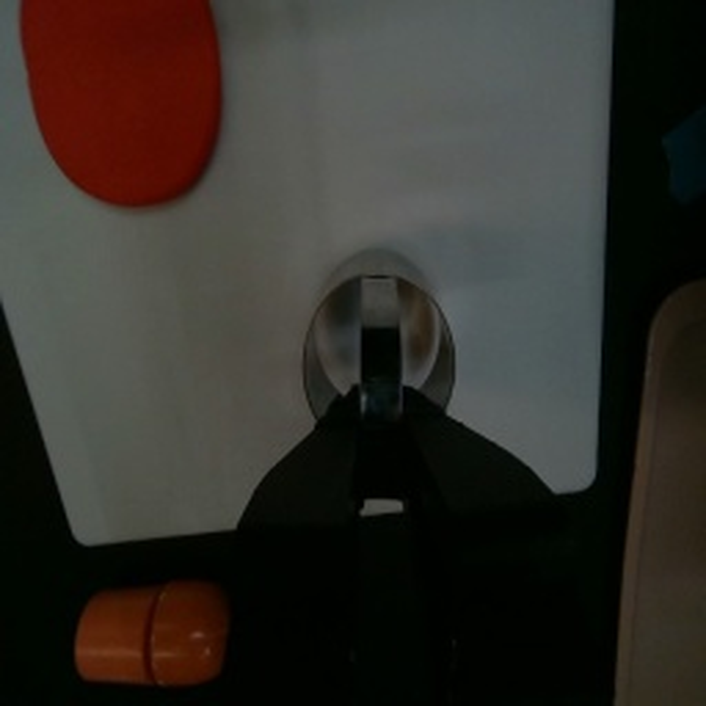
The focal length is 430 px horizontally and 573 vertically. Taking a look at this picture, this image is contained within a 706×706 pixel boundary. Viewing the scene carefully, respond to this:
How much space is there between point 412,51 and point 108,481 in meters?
0.234

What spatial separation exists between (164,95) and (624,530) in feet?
0.951

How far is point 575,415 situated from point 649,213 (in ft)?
0.259

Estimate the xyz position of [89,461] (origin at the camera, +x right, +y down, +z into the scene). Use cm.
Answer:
(-15.1, 4.7, 24.5)

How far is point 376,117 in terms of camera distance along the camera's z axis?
0.193 metres

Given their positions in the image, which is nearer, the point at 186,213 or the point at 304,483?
the point at 304,483

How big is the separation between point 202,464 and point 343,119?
0.156m

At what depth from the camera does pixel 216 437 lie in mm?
236

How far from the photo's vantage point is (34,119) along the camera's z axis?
0.203 metres

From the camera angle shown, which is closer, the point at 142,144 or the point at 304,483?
the point at 304,483

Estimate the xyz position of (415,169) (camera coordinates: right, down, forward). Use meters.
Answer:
(0.028, -0.063, 0.197)

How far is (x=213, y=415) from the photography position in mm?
233

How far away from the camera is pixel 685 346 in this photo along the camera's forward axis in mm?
208

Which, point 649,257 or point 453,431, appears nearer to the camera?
point 453,431

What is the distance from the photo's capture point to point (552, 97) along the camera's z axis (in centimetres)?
18.4

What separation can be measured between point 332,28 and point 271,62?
0.094 ft

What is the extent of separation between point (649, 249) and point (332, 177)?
150 mm

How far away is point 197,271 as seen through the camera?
0.703 feet

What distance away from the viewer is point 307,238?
0.207 m

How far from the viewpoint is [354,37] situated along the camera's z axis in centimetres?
18.5

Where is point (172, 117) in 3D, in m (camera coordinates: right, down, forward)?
(-0.083, -0.081, 0.197)
